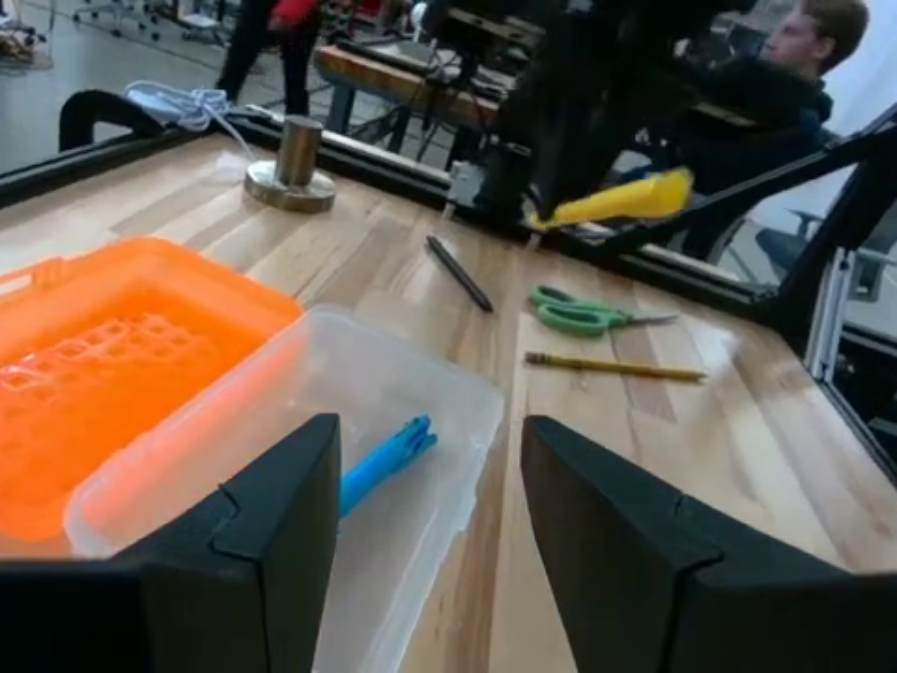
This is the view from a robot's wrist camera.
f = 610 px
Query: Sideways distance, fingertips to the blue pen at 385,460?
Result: Probably 1.1 centimetres left.
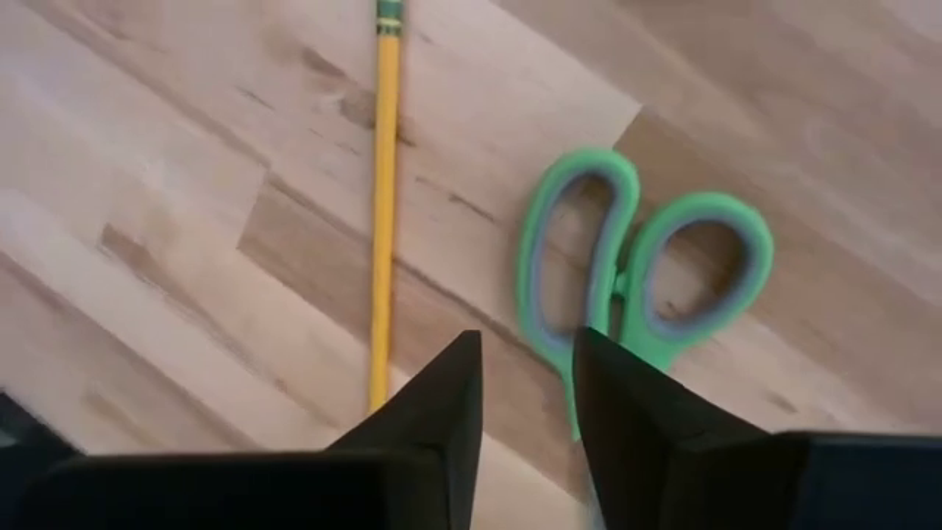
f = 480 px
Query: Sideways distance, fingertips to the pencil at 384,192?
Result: Probably 4.4 centimetres left.
